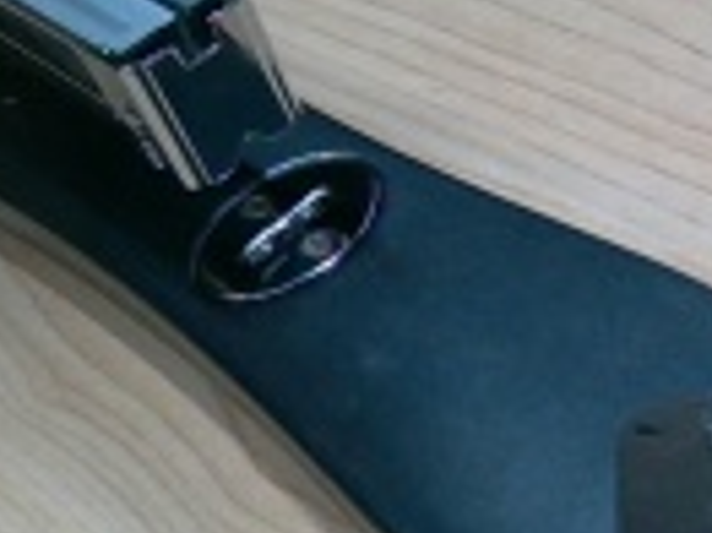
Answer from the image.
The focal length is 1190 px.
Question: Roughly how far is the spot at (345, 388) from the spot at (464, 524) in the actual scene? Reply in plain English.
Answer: Roughly 1.0 in in a straight line.

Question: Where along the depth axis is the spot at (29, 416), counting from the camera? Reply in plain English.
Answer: The spot at (29, 416) sits about 7.1 in away.

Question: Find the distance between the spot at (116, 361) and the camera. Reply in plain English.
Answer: Around 7.2 in.

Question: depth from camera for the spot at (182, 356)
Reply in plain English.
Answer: 7.0 in or so.

